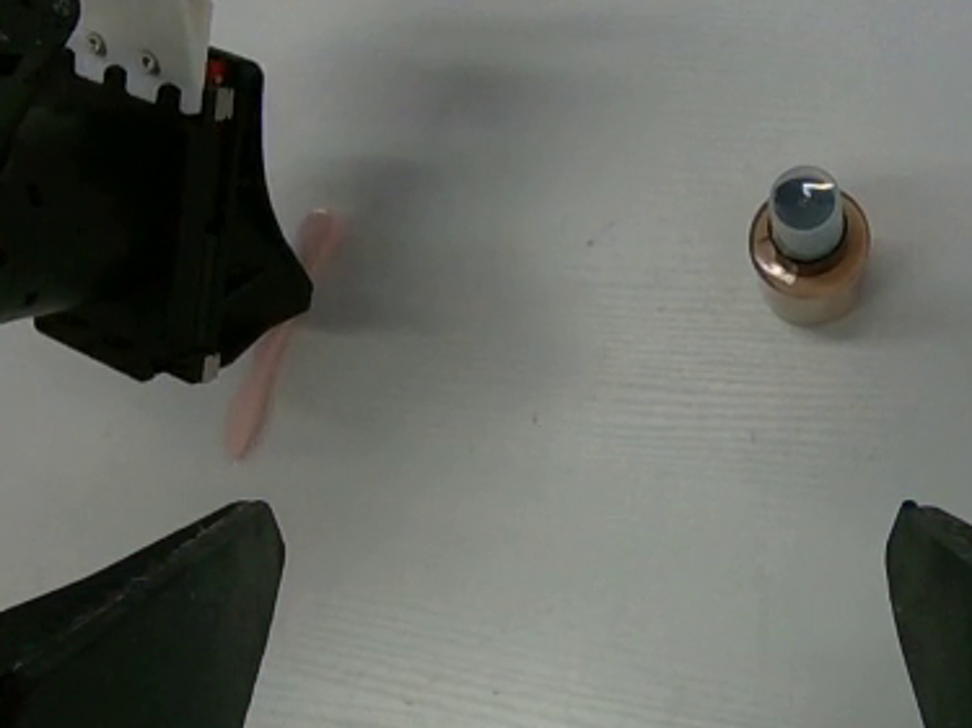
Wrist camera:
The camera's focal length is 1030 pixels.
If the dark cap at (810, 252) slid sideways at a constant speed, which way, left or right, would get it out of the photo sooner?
Right.

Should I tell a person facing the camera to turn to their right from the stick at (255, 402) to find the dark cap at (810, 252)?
No.

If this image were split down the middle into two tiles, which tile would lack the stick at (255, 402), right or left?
Right.

